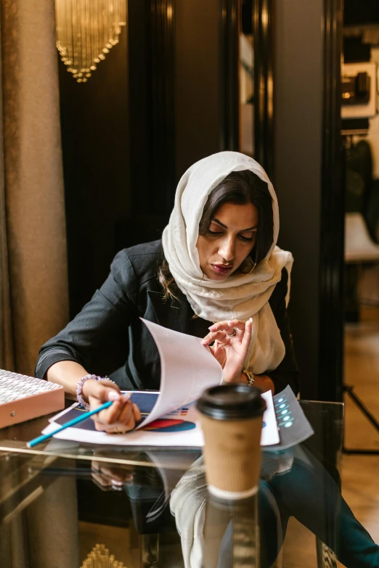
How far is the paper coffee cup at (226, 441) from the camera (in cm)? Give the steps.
Edges: (228, 383), (244, 498)
True span ≈ 12.4 cm
Span in pixels = sqrt((244 - 228)^2 + (498 - 383)^2) = 116 px
Focal length ≈ 590 px
Distance from the camera = focal length * true span / span in pixels = 590 * 12.4 / 116 = 63.1 cm
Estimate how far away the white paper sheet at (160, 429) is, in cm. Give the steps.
Edges: (49, 422), (276, 419)
True span ≈ 33.4 cm
Span in pixels = sqrt((276 - 49)^2 + (422 - 419)^2) = 227 px
Distance from the camera = focal length * true span / span in pixels = 590 * 33.4 / 227 = 86.8 cm
